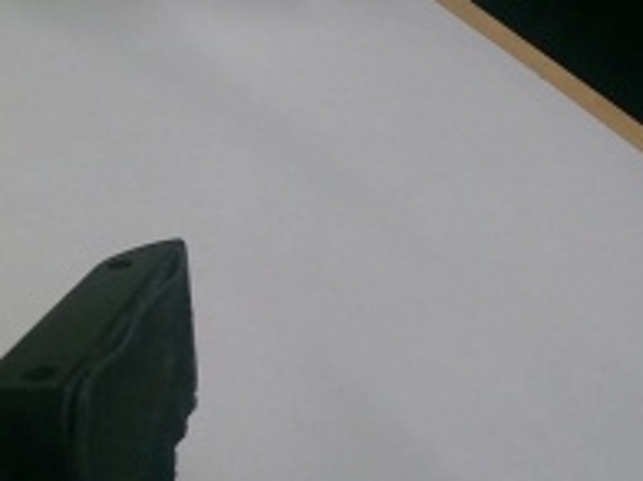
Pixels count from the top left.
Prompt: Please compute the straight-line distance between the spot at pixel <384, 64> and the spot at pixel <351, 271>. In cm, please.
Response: I'd say 17.2 cm.

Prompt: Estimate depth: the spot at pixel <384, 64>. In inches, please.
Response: The depth is 15.1 in.

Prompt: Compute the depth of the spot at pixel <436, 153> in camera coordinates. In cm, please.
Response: It's roughly 33.2 cm from the lens.

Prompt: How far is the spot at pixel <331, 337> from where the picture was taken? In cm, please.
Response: It's 22.3 cm away.

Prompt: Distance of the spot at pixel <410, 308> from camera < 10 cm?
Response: no

